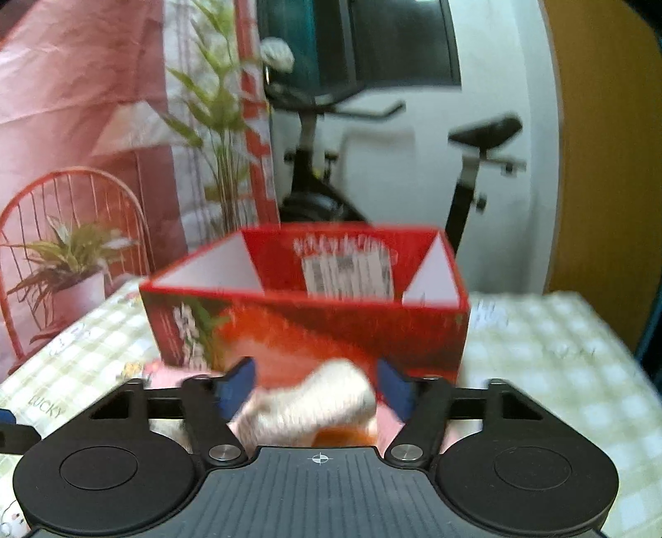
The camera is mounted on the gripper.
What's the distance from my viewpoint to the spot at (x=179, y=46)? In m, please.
Around 0.592 meters
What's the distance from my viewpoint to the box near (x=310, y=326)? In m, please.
Around 0.236 meters
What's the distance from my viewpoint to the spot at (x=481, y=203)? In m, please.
Around 0.827 meters
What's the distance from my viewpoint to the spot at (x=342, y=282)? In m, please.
Around 0.458 meters
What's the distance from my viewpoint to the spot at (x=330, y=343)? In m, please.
Around 0.237 meters
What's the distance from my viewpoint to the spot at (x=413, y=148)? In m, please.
Around 1.116 meters
